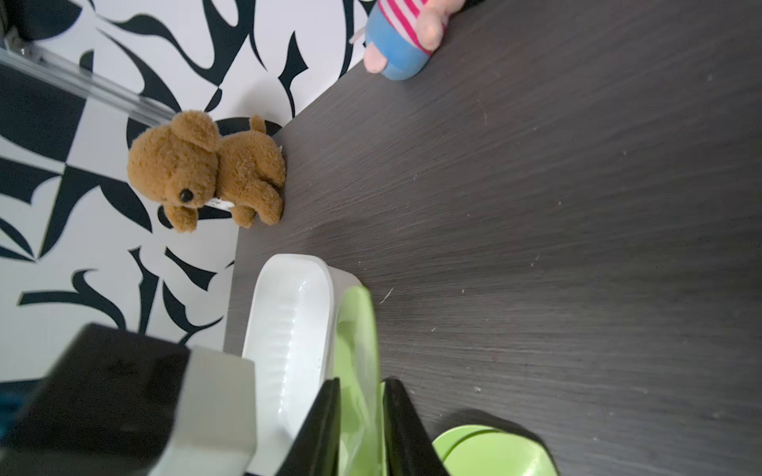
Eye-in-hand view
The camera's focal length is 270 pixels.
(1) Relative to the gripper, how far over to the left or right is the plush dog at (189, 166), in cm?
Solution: left 26.3
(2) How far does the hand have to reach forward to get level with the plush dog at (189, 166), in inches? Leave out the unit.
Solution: 13.0
